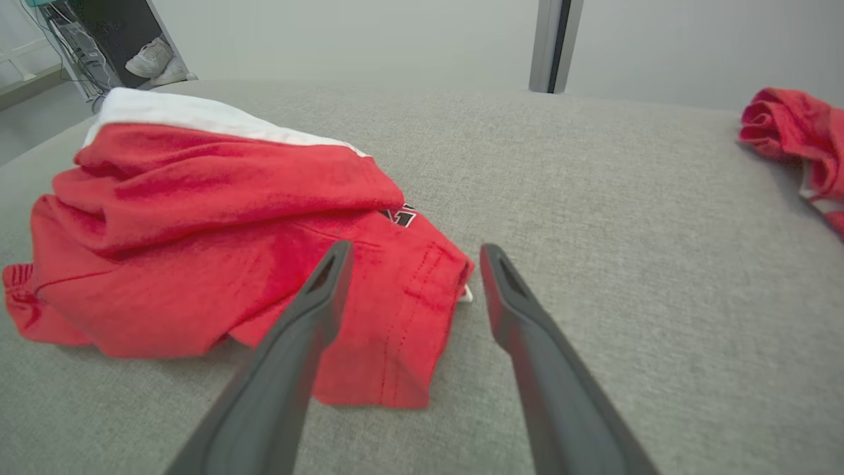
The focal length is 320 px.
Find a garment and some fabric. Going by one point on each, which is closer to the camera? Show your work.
Garment: at (206, 203), depth ≈ 13.5 cm
Fabric: at (669, 246), depth ≈ 16.2 cm
Depths: 13.5 < 16.2
Answer: garment
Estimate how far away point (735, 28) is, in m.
0.415
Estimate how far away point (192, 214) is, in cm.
13.2
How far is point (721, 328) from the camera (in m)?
0.131
